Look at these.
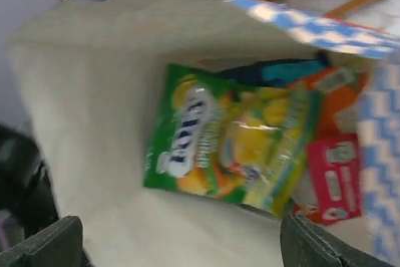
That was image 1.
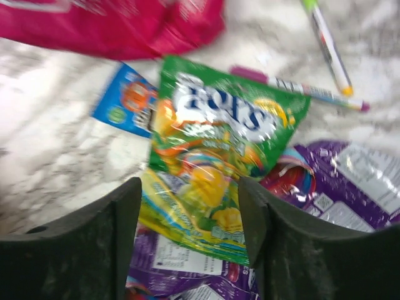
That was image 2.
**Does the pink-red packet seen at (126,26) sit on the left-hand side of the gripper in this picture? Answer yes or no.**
yes

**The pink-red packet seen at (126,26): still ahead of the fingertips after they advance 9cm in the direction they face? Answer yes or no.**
yes

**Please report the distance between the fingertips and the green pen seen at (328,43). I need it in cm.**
21.0

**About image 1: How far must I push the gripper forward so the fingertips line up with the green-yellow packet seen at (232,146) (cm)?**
20.1

